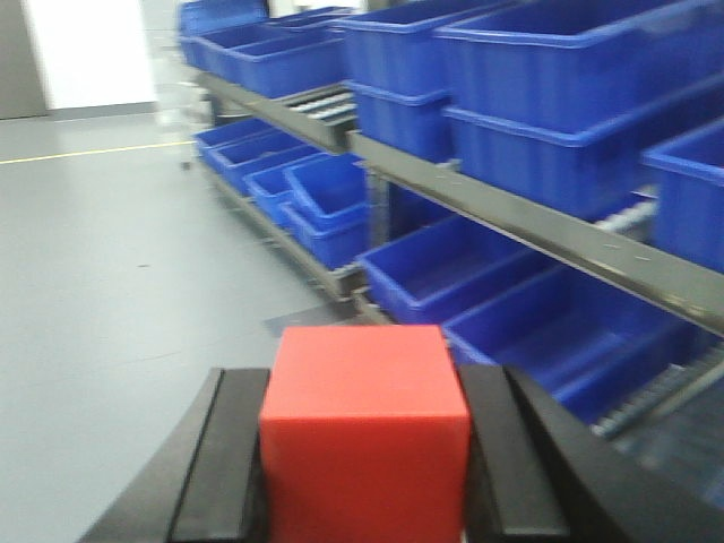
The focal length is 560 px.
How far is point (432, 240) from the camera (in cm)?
140.6
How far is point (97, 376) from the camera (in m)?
2.142
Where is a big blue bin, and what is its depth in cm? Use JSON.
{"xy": [554, 65], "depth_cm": 88.0}
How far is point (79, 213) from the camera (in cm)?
399.2
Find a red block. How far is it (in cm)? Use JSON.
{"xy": [365, 419], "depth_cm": 8.6}
